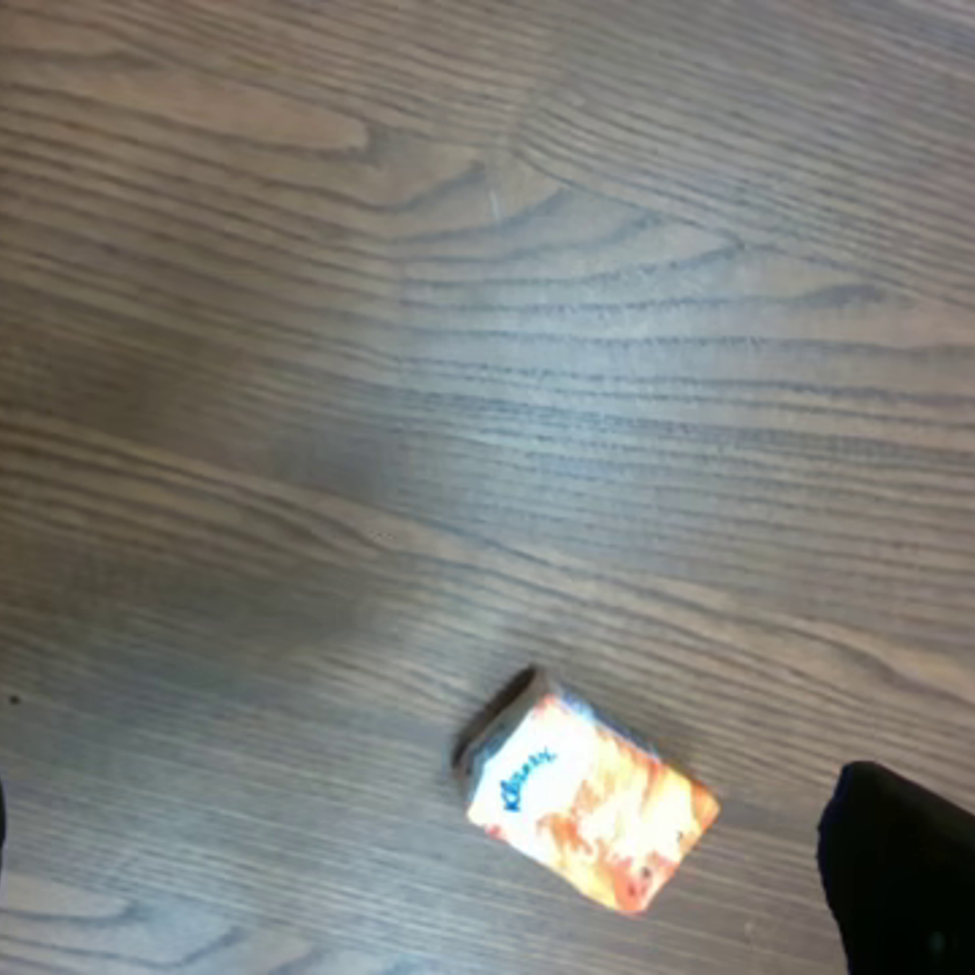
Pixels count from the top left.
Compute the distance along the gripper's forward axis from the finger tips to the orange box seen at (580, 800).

14.8 centimetres

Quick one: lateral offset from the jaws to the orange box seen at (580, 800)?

6.0 centimetres to the right

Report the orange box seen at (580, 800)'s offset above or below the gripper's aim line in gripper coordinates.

15.0 centimetres down

